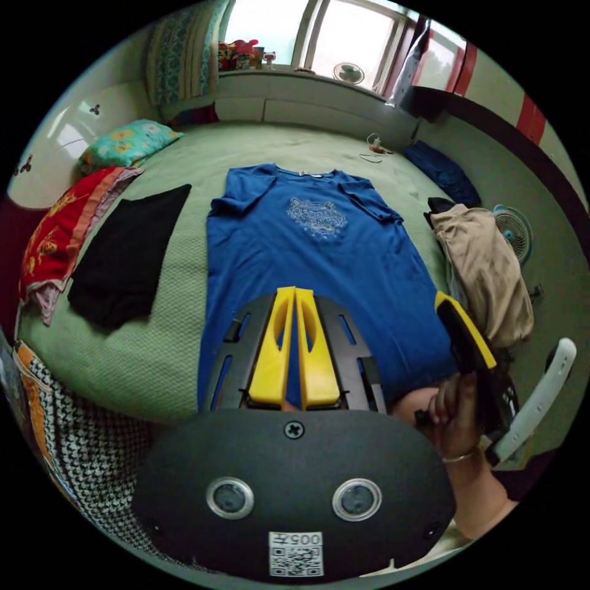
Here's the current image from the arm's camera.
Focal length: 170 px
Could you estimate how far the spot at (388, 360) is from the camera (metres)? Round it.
Depth: 0.34 metres.
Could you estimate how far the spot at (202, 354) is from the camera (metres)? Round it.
Depth: 0.30 metres.
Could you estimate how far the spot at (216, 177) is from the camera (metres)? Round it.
Depth: 0.54 metres.
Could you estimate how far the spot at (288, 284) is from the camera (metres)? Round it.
Depth: 0.38 metres.
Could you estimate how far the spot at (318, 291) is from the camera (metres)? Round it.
Depth: 0.39 metres.
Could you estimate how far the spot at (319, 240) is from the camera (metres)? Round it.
Depth: 0.45 metres.
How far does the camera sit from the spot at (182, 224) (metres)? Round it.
Roughly 0.41 metres.
